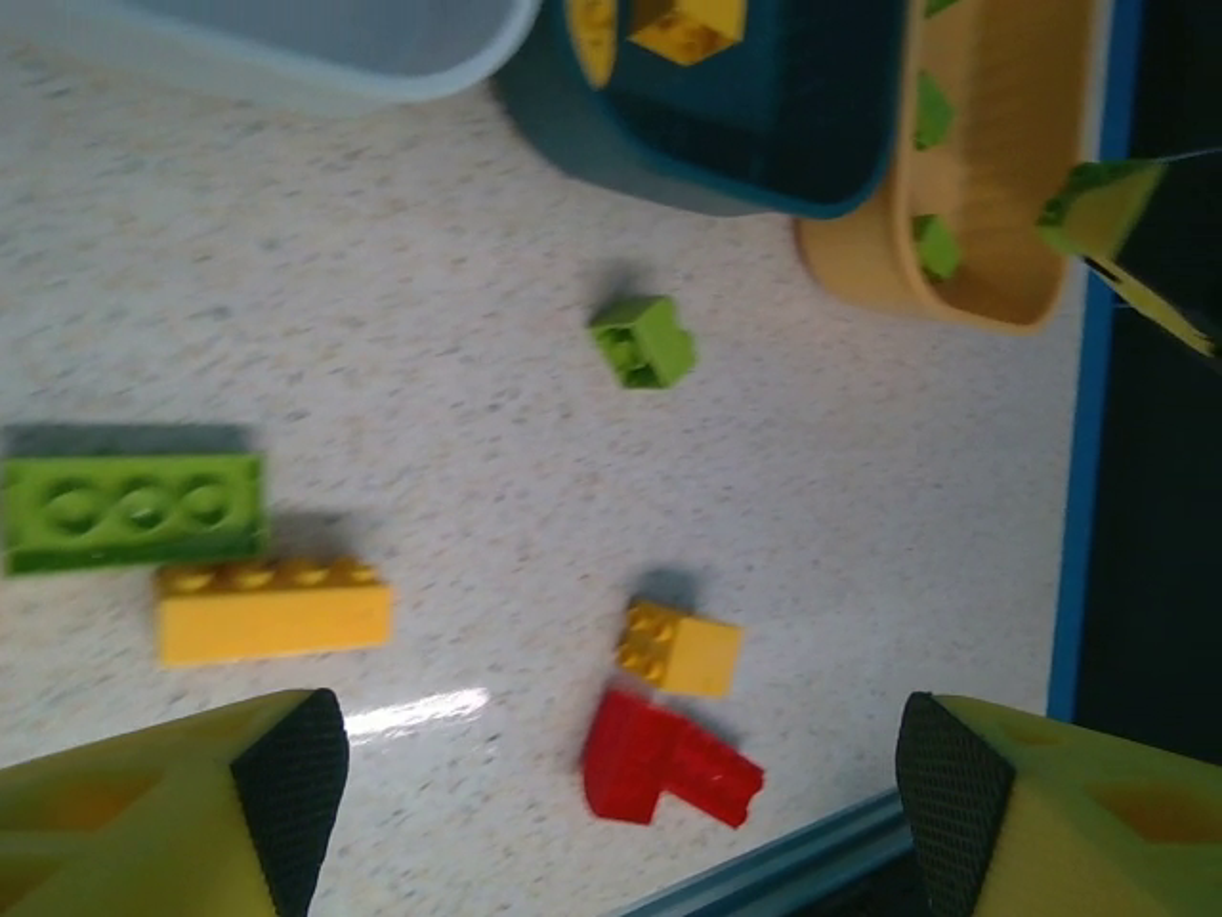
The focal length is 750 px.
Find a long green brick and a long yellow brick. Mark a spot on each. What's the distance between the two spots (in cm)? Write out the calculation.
Long green brick: pixel (130, 509), depth ≈ 20.8 cm
Long yellow brick: pixel (272, 612), depth ≈ 21.2 cm
Offset in the image plane ≈ 4.9 cm
Depth offset = 21.2 - 20.8 = 0.4 cm
Straight-line distance = sqrt(offset in the image plane^2 + depth offset^2) = sqrt(4.9^2 + 0.4^2) = 4.9 cm
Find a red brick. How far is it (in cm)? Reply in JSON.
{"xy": [680, 763], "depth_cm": 32.8}
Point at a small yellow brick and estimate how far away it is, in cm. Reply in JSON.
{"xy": [680, 644], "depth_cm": 30.5}
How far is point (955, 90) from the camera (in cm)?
42.6
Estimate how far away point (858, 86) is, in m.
0.308
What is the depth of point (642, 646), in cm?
31.4
